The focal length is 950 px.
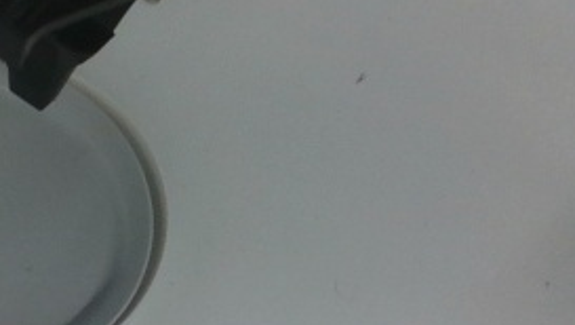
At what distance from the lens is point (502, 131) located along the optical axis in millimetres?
617

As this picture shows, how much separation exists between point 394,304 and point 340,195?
7.1cm

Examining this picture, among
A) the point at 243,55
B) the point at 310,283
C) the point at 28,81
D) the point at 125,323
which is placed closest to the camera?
the point at 28,81

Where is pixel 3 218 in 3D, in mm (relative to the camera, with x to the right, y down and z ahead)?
(-150, 29, 490)

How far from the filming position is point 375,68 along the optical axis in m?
0.616

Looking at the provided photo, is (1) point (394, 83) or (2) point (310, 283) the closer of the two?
(2) point (310, 283)

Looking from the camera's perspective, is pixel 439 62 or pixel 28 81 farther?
pixel 439 62

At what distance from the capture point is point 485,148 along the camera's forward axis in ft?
1.989

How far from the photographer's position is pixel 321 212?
1.803 feet

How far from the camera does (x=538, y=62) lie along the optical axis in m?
0.655

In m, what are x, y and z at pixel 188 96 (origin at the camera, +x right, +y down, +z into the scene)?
(-0.059, -0.040, 0.568)

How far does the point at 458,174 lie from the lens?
59.1 centimetres

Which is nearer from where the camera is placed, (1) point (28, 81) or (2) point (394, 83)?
(1) point (28, 81)

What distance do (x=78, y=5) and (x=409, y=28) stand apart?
0.982 feet

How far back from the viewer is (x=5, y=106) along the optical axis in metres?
0.524

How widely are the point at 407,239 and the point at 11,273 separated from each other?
22.5 centimetres

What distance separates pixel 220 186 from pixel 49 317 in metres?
0.127

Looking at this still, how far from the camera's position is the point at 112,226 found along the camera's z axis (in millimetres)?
502

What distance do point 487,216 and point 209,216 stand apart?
0.168 meters

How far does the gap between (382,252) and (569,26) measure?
9.32 inches

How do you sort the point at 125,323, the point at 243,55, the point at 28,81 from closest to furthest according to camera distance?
the point at 28,81
the point at 125,323
the point at 243,55

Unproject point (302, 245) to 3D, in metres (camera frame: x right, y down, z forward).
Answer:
(0.008, 0.046, 0.534)

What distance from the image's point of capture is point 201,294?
50.1 centimetres
